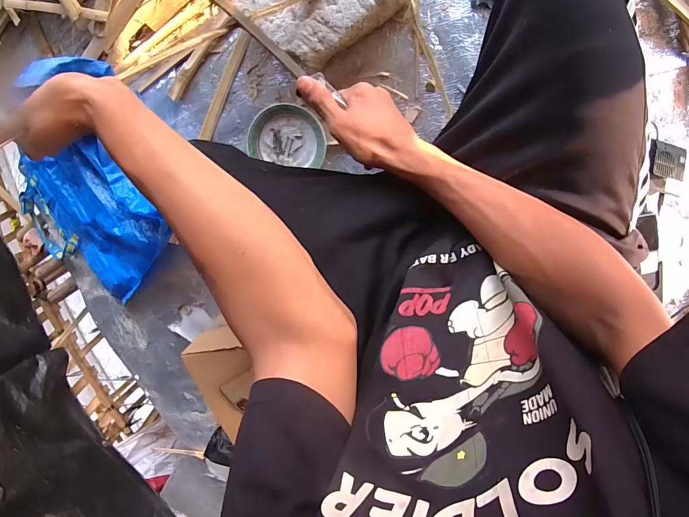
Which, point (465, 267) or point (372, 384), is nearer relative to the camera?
point (372, 384)

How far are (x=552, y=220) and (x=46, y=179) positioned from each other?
1.011 meters

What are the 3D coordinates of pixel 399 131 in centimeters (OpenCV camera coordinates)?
(5.4, -12.4, 38.1)

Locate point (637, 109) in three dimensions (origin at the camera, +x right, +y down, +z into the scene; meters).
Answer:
(0.264, -0.139, 0.277)

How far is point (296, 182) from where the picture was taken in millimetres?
450

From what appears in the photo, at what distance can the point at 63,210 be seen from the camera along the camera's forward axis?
30.87 inches

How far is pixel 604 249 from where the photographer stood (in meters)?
0.258

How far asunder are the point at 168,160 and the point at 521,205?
0.905 feet

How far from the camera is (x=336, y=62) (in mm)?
572

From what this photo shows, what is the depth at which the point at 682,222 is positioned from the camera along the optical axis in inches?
19.76

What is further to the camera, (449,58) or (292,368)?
(449,58)

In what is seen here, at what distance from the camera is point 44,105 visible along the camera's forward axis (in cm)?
24.0

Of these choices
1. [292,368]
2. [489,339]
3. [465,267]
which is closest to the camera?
[292,368]

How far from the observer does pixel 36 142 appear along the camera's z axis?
10.10 inches

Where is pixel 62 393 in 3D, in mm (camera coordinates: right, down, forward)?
(-970, 452, 1090)

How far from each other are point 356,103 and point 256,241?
199 millimetres

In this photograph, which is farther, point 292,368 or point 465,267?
point 465,267

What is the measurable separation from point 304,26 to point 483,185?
1.101ft

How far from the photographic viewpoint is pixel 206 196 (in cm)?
27.3

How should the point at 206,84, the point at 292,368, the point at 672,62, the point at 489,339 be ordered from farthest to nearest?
the point at 206,84
the point at 672,62
the point at 489,339
the point at 292,368

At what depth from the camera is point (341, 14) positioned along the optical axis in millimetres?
460

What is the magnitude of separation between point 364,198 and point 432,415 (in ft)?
0.808

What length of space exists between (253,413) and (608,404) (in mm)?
229
